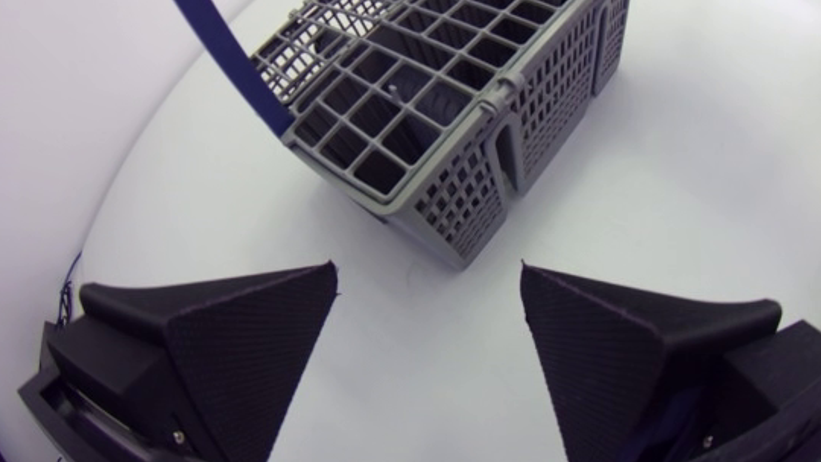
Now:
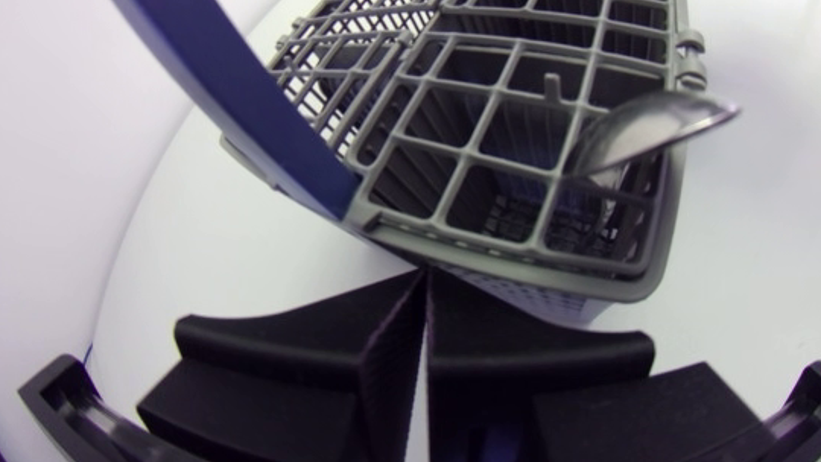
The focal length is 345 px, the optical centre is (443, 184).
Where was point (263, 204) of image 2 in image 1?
[255, 137]
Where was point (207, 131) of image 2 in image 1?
[217, 71]
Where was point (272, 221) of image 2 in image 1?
[259, 151]
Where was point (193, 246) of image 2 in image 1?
[191, 167]
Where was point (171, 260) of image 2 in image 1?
[169, 177]
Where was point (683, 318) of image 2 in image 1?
hidden
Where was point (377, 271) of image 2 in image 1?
[331, 204]
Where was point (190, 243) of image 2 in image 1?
[189, 164]
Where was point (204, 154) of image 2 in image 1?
[211, 90]
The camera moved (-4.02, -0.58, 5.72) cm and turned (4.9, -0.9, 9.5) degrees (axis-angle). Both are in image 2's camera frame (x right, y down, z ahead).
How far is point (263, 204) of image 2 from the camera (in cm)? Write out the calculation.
In image 1: (255, 137)
Lens distortion: too large to triangulate
Estimated depth ≈ 26.7 cm
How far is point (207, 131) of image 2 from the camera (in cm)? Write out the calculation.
In image 1: (217, 71)
Lens distortion: too large to triangulate
Estimated depth ≈ 37.6 cm
